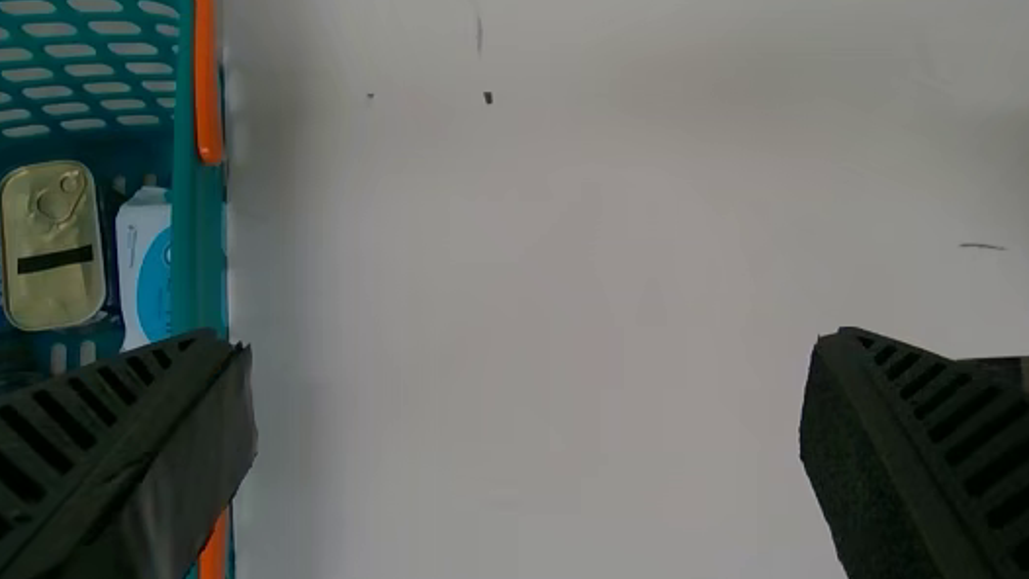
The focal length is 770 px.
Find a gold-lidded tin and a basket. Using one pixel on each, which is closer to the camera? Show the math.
Gold-lidded tin: pixel (47, 206), depth: about 44.6 cm
Basket: pixel (83, 6), depth: about 38.2 cm
Compare the depths: 38.2 < 44.6
Closer to the camera: basket
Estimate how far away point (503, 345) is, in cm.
35.8
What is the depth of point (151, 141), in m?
0.497
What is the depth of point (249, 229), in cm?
36.1
